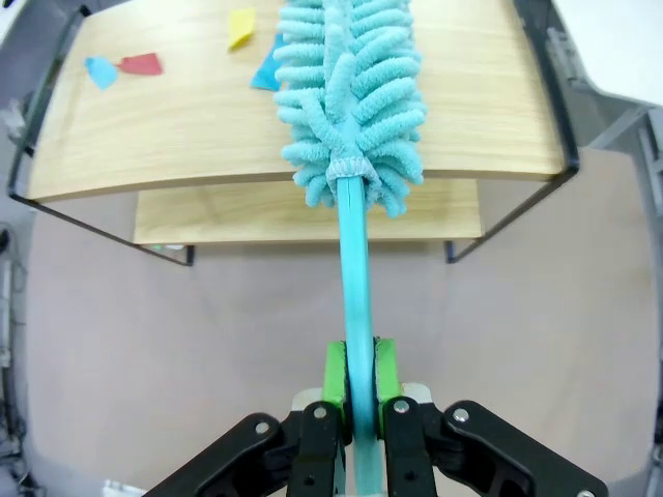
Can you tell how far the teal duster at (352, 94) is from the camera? approx. 0.132 m
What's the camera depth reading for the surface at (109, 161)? approx. 0.221 m
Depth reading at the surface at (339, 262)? approx. 0.545 m
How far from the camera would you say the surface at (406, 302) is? approx. 0.527 m
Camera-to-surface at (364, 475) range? approx. 0.122 m
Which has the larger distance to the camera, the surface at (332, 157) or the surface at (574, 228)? the surface at (574, 228)
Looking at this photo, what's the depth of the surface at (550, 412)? approx. 0.480 m
